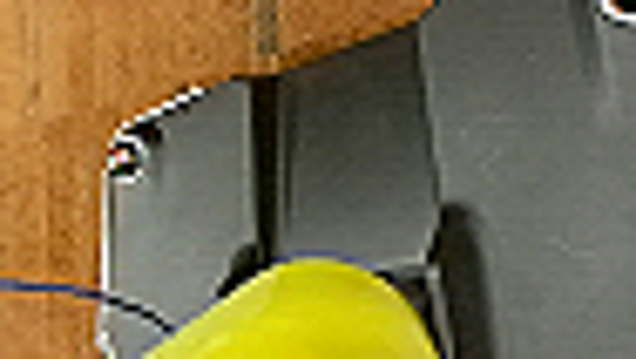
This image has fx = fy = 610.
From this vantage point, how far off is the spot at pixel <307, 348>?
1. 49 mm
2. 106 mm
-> 2
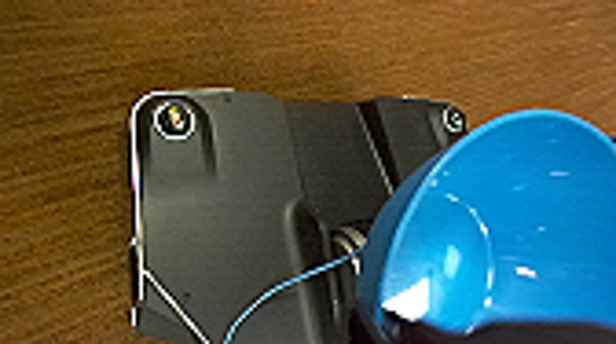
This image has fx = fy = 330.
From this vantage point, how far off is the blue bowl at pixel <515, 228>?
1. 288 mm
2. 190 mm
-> 2
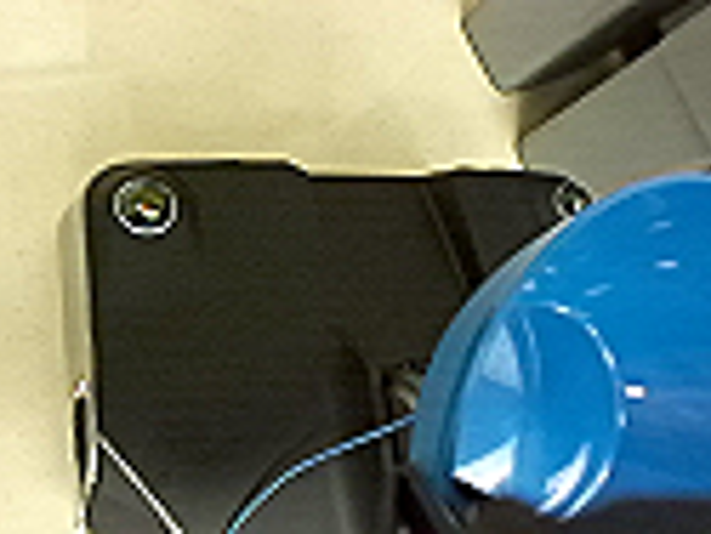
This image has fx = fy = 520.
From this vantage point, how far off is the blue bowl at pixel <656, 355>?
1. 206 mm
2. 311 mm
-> 1
